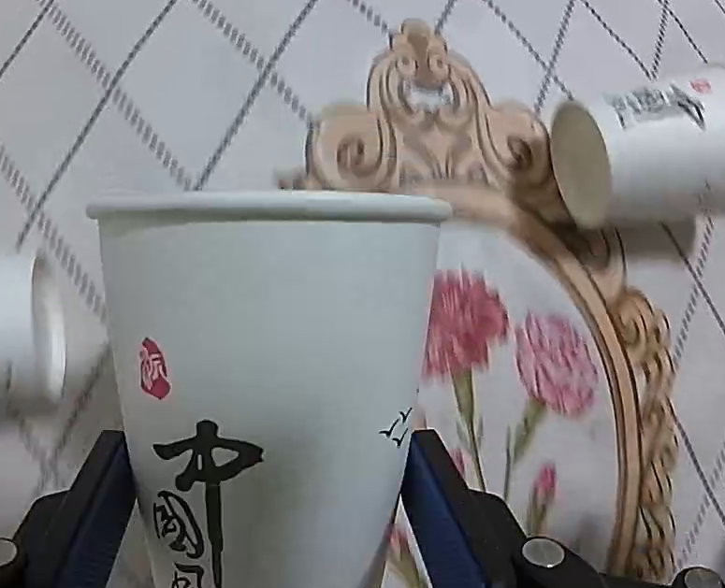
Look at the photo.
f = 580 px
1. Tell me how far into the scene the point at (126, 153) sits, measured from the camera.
21.9 cm.
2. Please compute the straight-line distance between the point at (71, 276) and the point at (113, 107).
7.5 cm.
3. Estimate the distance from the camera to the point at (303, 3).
24.1 cm.
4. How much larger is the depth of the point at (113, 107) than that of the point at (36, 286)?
4.9 cm.
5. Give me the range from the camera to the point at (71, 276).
20.9 cm.
